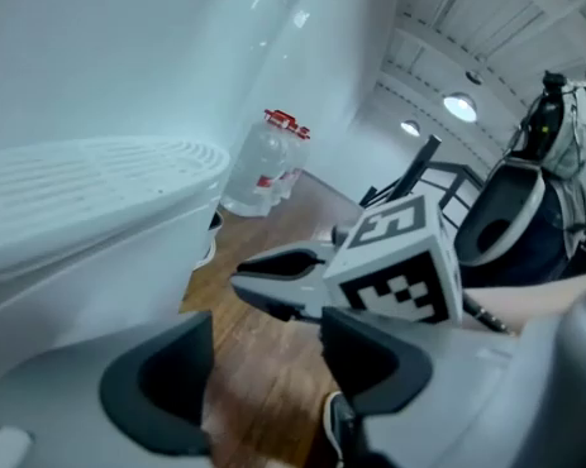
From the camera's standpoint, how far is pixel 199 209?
17.6 centimetres

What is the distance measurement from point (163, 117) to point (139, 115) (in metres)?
0.020

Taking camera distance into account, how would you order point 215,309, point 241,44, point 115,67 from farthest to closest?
point 215,309 > point 241,44 > point 115,67

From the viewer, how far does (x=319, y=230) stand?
4.188 feet

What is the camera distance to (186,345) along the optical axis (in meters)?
0.062

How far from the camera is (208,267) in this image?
562mm

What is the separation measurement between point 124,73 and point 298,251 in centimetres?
20.3

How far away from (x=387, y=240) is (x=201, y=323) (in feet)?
0.326

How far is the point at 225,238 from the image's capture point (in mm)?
712

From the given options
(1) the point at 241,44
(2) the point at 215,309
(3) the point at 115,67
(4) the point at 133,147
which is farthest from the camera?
(2) the point at 215,309

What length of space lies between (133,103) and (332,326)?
165 mm

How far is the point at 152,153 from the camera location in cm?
8.8

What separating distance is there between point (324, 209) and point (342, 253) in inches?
64.30

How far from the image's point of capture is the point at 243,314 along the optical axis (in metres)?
0.514

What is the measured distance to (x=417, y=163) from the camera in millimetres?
2194

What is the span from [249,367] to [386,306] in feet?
1.458

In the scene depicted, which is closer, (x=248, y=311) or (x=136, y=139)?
(x=136, y=139)

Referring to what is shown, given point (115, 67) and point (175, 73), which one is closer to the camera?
point (115, 67)

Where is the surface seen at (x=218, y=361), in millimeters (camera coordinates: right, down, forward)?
(-158, 299, 376)

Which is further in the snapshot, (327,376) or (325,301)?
(327,376)

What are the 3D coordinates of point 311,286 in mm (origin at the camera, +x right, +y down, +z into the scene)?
(15, 41, 151)

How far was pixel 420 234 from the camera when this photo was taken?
86mm

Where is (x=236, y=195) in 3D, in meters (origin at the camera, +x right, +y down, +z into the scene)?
(-0.260, -0.179, 0.838)
